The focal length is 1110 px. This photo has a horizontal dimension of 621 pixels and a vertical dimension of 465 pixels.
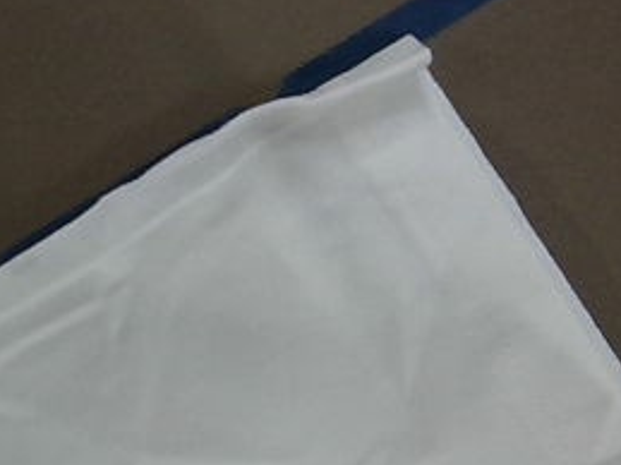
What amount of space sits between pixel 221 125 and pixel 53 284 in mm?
53

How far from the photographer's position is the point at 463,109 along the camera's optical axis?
257 mm

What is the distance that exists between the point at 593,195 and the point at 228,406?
0.094 metres

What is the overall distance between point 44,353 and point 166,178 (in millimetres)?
49

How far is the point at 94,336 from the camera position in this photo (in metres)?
0.248

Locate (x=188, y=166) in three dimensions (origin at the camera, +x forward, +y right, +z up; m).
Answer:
(0.248, -0.027, 0.015)

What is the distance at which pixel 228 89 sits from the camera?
25.3 centimetres

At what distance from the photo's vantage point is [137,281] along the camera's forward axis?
24.8cm

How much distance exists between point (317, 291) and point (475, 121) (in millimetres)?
53

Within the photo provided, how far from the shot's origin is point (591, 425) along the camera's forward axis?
255mm

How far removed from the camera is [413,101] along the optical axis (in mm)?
251

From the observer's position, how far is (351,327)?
25.1cm

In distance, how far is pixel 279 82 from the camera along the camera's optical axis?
254 millimetres

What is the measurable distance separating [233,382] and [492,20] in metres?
0.100

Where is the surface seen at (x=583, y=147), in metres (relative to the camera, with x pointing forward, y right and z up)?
(0.259, 0.060, 0.019)

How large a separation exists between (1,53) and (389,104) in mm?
90

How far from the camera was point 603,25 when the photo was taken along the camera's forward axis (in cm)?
25.8

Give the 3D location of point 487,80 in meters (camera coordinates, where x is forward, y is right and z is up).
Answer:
(0.257, 0.039, 0.035)
